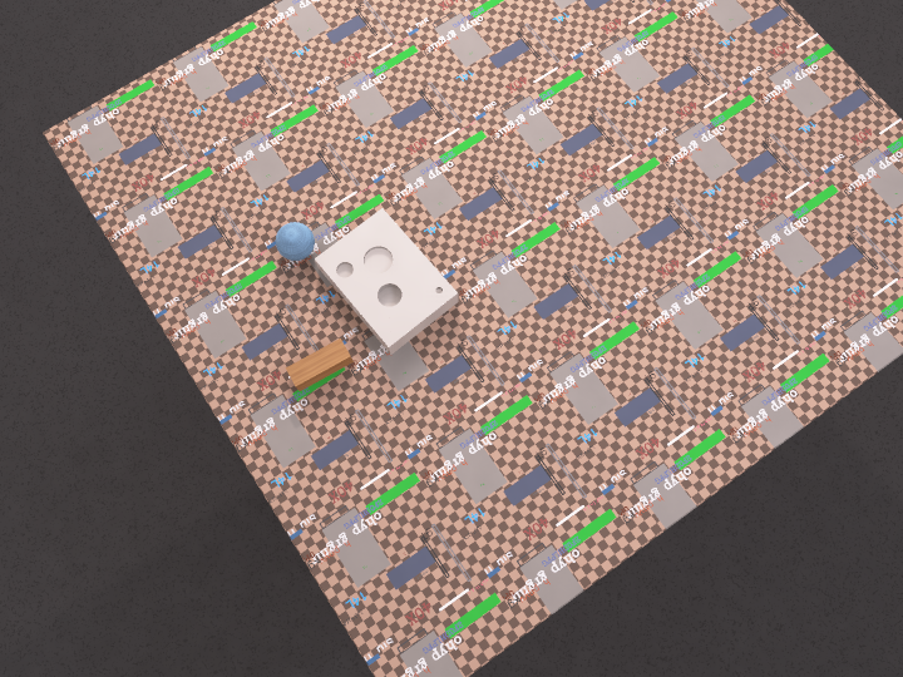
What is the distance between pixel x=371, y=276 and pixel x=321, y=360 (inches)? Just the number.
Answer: 5.5
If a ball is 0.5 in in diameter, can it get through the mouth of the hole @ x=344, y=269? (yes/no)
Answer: yes
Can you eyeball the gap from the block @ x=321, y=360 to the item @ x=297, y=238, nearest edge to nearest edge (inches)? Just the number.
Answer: 5.4
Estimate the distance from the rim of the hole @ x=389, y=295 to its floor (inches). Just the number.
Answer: 0.6
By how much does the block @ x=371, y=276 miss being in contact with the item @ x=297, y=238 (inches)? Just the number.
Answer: 0.6
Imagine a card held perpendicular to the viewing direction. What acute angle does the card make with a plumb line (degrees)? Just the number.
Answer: 73
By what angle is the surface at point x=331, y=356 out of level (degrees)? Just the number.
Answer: 1
